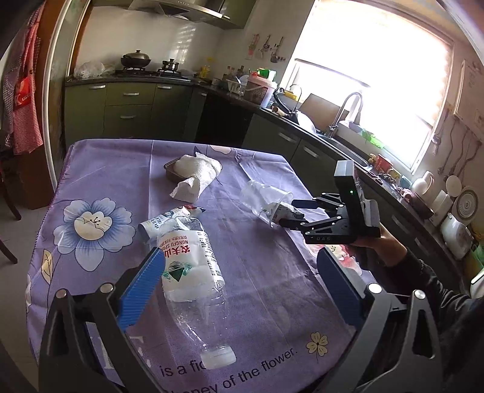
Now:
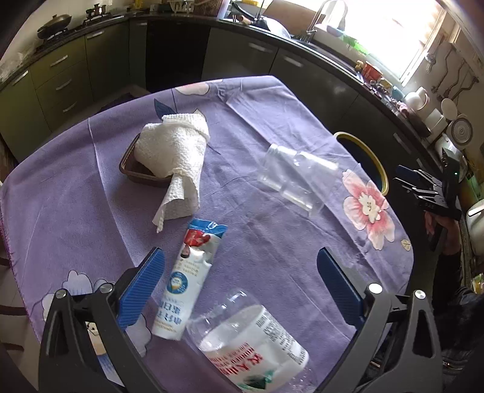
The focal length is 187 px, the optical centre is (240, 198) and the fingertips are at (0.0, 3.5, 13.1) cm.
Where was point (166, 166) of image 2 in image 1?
[189, 173]
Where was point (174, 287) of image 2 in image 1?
[165, 214]
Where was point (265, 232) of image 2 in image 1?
[232, 226]
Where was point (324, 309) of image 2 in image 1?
[260, 290]
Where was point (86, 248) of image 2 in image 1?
[124, 193]
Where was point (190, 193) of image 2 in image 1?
[195, 189]
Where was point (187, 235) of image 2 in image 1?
[185, 204]
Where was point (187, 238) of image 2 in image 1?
[184, 204]
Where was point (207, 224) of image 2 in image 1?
[197, 205]
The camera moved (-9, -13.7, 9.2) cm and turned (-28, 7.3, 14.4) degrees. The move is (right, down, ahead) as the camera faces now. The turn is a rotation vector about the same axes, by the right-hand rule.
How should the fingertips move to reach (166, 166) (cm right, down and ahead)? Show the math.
In image 1: (189, 173)
Lens distortion: small
Corrected for the turn = (189, 173) rotated by (28, -7.3, -14.4) degrees = (129, 83)
Disparity in y = 83 - 166 = -83 px
Pixels from centre = 83 - 198 = -115 px
Depth = (focal length * move down - pixels from centre * move ahead) / disparity = (187 * (-13.7) - (-115) * 9.2) / (-83) = (-2561.9 - (-1058)) / (-83) = -1503.9 / (-83) = 18.1 cm
Right of the camera: about -7.7 cm
Down from the camera: about -3.4 cm
From the fingertips = (right, down, depth) - fingertips = (-7.7, -3.4, 18.1) - (0.0, 3.5, 13.1) = (-7.7, -6.9, 5.0) cm
If I closed now, would that point be between the fingertips? no
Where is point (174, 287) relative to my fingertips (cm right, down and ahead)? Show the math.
In image 1: (165, 214)
Lens distortion: noticeable, but triangulation still works here
Corrected for the turn = (165, 214) rotated by (28, -7.3, -14.4) degrees = (125, 142)
Disparity in y = 142 - 287 = -145 px
Pixels from centre = 142 - 198 = -56 px
Depth = (focal length * move down - pixels from centre * move ahead) / disparity = (187 * (-13.7) - (-56) * 9.2) / (-145) = (-2561.9 - (-515.2)) / (-145) = -2046.7 / (-145) = 14.1 cm
Right of the camera: about -5.7 cm
Down from the camera: about 7.6 cm
From the fingertips = (right, down, depth) - fingertips = (-5.7, 7.6, 14.1) - (0.0, 3.5, 13.1) = (-5.7, 4.1, 1.0) cm
If I closed now, would that point be between the fingertips? no
